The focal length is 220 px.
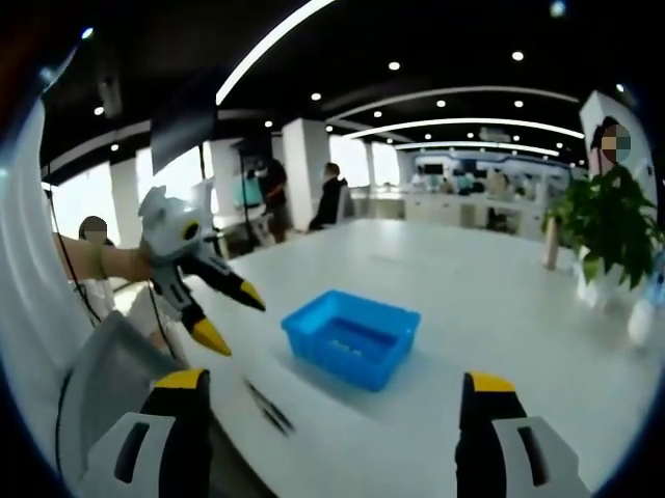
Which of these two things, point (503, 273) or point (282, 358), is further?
point (503, 273)

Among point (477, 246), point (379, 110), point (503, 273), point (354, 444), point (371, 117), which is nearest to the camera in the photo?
point (354, 444)

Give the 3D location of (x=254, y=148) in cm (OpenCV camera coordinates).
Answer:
(-74.1, -108.6, 172.9)

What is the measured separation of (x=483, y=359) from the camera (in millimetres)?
244

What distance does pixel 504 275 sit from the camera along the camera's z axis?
18.02 inches

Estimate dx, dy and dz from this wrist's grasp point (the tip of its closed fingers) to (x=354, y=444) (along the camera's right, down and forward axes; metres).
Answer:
(0.017, 0.121, 0.046)

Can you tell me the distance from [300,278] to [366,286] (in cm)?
18.1

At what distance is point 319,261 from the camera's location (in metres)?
0.691

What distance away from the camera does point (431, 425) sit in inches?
6.90

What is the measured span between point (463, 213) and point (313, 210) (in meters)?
2.513

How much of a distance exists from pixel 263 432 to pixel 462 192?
512.7 centimetres

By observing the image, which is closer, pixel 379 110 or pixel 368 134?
pixel 379 110

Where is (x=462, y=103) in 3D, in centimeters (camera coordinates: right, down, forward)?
(228.4, -291.5, 261.1)

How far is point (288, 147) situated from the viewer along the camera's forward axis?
374.2cm

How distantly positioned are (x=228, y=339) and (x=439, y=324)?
37.6 cm

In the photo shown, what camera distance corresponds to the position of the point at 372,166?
190.41 inches

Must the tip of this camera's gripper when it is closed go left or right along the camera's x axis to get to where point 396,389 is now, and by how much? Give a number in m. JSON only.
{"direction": "right", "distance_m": 0.072}

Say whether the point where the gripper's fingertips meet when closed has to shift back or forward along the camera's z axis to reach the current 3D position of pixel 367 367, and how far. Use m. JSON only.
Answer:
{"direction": "forward", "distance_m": 0.100}

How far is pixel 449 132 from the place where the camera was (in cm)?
411.1

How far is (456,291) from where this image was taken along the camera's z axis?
43.1 cm

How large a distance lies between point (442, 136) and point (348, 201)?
182.24 inches

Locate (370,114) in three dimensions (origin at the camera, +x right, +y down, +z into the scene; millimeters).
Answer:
(734, -3122, 3706)

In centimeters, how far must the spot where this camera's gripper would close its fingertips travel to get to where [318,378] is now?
17.0

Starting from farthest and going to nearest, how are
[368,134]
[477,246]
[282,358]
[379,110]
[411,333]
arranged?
[368,134] > [379,110] > [477,246] > [282,358] > [411,333]

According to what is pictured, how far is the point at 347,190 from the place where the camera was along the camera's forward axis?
1.778 metres

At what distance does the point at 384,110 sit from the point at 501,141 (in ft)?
8.902

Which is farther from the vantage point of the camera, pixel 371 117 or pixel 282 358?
pixel 371 117
